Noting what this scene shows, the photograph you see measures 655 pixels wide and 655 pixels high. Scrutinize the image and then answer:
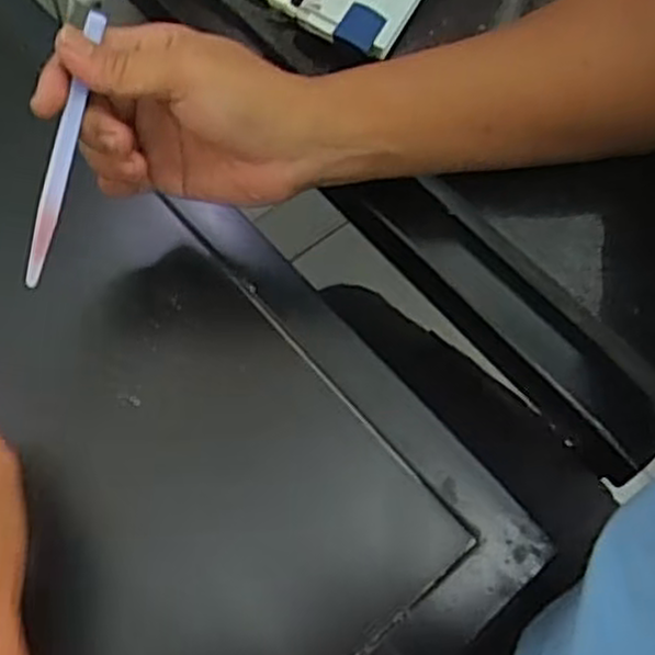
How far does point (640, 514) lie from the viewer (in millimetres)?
399

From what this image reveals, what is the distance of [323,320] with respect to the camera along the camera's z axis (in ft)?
1.659

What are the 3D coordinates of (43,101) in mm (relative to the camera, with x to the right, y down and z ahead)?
(-135, -108, 387)

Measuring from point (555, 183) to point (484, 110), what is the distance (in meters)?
0.111

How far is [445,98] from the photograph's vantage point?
0.423 m

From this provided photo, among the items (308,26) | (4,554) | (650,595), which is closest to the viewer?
(4,554)

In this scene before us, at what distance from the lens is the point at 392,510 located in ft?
1.735

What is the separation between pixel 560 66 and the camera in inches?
16.99

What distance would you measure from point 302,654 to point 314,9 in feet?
1.278

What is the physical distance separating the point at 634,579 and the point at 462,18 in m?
0.348

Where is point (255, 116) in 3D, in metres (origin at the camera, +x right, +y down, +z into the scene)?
(-0.036, -0.104, 0.405)

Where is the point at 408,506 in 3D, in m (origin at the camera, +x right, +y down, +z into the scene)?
(0.049, 0.109, 0.530)

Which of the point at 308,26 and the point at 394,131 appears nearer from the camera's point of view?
the point at 394,131

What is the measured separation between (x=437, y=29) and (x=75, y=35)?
0.244m

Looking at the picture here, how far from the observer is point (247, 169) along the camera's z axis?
0.425 meters

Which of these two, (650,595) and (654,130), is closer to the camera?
(650,595)

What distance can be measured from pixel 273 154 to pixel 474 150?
0.107 m

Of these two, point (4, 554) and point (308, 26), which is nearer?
point (4, 554)

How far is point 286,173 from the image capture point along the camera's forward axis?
0.428 metres

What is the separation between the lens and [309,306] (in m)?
0.512

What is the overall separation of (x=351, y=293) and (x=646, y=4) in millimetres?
439

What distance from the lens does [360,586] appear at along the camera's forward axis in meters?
0.531

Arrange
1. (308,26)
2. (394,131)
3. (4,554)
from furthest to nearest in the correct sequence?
(308,26), (394,131), (4,554)
